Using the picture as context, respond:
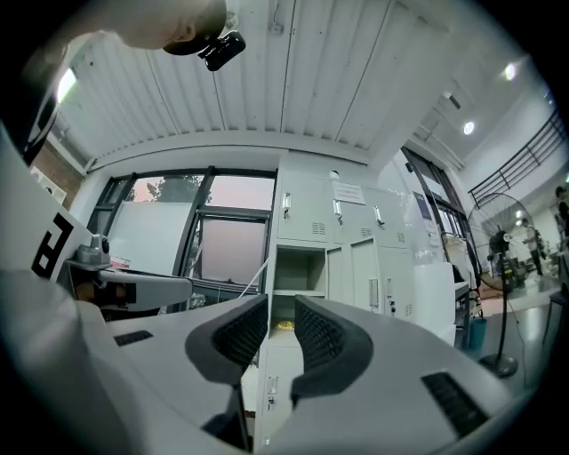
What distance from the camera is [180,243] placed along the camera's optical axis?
120.0 cm

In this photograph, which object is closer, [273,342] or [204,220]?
[273,342]

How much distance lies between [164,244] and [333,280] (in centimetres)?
169.2

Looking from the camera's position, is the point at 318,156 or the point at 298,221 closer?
the point at 298,221

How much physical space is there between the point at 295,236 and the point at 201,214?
1.26m

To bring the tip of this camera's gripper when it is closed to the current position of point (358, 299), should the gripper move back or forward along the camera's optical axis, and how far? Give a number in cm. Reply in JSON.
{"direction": "forward", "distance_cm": 30.9}

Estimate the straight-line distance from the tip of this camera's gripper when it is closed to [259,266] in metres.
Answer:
1.33

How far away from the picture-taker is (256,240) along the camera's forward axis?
1444 mm

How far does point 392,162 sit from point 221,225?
280.5 cm

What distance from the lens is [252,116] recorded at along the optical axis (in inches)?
50.50

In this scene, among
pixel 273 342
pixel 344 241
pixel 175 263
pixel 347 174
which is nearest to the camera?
pixel 273 342

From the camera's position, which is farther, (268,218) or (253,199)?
(253,199)

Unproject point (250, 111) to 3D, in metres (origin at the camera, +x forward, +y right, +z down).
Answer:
(1.221, -0.366, -1.349)

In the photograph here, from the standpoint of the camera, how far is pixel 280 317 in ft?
2.89

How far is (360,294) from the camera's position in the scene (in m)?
0.42

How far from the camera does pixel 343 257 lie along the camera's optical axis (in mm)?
523

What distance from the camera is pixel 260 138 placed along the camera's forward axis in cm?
144.9

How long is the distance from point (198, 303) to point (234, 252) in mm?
681

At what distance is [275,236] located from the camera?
63.0 centimetres

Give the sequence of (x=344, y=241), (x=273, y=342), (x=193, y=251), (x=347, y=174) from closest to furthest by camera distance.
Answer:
(x=273, y=342), (x=344, y=241), (x=193, y=251), (x=347, y=174)

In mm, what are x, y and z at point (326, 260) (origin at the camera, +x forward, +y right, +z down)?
(605, 207, 146)

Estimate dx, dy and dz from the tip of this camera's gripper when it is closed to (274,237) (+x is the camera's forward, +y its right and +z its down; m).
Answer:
(0.522, -0.031, -0.016)

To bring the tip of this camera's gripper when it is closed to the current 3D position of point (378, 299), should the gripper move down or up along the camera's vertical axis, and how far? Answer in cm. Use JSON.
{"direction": "down", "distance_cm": 17.0}

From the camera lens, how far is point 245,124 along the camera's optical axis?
1374 millimetres

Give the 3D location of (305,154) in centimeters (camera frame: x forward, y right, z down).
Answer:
(152.5, 28.4, -93.7)

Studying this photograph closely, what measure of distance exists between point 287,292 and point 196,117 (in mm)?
2095

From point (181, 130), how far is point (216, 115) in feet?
1.92
